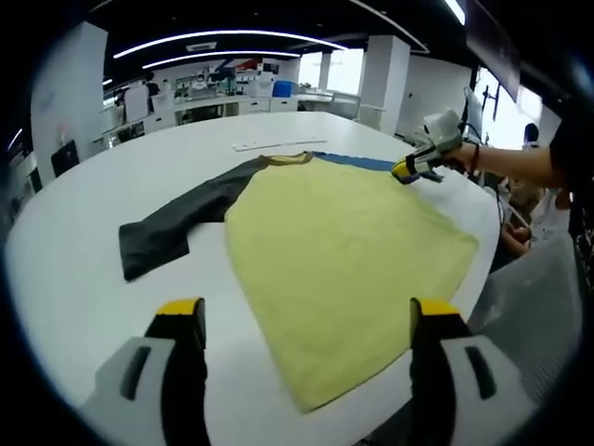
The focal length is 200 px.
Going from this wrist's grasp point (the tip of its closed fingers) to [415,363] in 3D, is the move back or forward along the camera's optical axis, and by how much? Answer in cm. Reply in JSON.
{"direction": "back", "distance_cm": 5.9}

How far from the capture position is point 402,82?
130.33 inches

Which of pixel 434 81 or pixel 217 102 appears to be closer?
pixel 217 102

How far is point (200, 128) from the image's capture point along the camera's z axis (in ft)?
2.308

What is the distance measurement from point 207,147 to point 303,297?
526 mm

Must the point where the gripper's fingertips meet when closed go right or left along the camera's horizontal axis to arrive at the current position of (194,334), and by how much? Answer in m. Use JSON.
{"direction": "left", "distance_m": 0.050}

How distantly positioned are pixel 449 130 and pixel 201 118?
11.185 feet

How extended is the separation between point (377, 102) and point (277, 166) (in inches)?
173.56

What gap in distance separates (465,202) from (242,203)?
0.540m

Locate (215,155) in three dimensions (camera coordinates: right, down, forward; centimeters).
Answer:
(-23.2, -16.5, 45.0)

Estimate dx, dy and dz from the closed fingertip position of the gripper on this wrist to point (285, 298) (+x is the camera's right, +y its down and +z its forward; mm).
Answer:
(-17, 26, 54)

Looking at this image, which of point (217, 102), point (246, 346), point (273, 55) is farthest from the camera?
point (273, 55)

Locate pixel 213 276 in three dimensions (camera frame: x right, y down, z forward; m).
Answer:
(-0.100, 0.062, 0.189)

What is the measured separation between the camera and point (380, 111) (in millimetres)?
3427

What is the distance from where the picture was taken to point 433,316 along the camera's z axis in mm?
76

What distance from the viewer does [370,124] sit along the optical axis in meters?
3.670

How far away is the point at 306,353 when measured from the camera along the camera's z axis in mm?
136

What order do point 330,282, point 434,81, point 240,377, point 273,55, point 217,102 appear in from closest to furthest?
point 240,377
point 330,282
point 217,102
point 434,81
point 273,55

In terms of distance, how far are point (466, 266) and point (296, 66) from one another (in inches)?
300.14

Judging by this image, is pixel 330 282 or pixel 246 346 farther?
pixel 330 282

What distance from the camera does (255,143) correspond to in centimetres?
53.8

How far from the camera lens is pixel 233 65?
460.2cm

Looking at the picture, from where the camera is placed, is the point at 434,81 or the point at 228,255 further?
the point at 434,81

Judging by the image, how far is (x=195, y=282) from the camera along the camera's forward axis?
17.9 cm

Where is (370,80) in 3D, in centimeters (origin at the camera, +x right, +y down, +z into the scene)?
(150.6, -320.7, 350.5)

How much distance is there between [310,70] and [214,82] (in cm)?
317.5

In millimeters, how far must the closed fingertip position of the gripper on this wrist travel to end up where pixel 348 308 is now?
75
